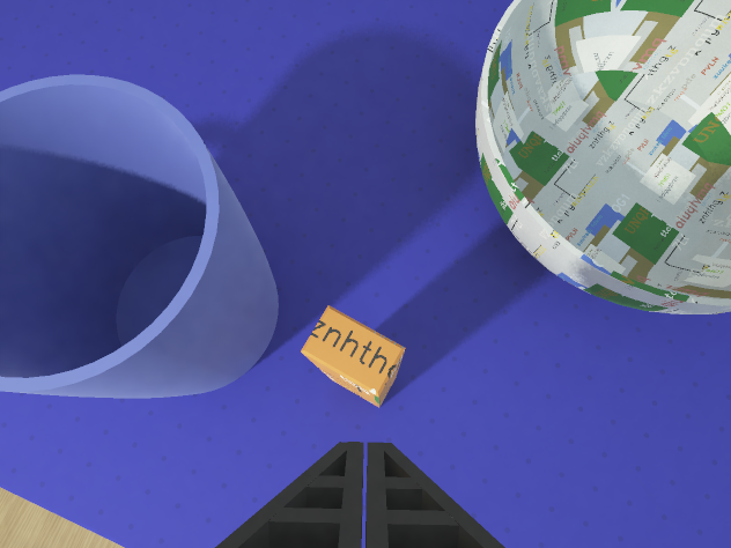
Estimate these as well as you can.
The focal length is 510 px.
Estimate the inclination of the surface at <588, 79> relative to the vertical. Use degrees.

44

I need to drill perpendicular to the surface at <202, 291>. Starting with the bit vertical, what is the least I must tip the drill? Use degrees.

90

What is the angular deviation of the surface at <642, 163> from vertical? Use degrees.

90

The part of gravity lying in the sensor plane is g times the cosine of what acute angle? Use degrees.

74

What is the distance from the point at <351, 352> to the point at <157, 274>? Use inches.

5.6

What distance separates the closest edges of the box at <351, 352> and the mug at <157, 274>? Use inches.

1.1

